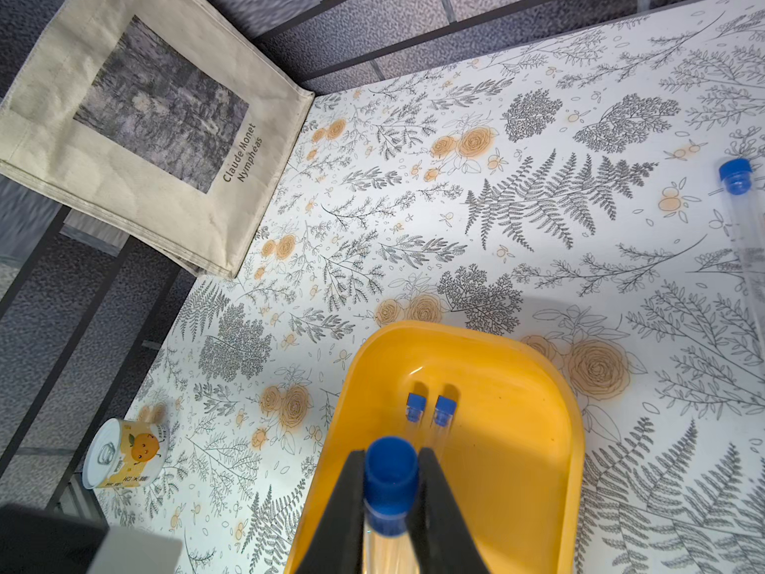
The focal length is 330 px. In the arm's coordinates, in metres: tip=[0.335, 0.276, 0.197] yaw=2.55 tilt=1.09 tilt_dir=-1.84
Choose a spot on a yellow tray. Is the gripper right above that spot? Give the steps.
Yellow tray: at (512, 460)
Where the gripper would land: (525, 481)
Offset right in the picture: about -0.006 m
Offset up in the picture: about 0.013 m
Picture right, in the arm's axes = (cos(yaw), sin(yaw)) = (cos(2.55), sin(2.55)) = (-0.830, 0.558)
Picture up, in the arm's axes = (-sin(yaw), cos(yaw)) = (-0.558, -0.830)
Move = offset right * picture right + offset up * picture up = -0.006 * (-0.830, 0.558) + 0.013 * (-0.558, -0.830) = (-0.002, -0.014) m
Goal = tip + move = (0.335, 0.276) + (-0.002, -0.014) = (0.333, 0.262) m
Length of the move = sqrt((-0.002)^2 + (-0.014)^2) = 0.014 m
Lined up (within 0.02 m)? 0.014 < 0.02, so yes
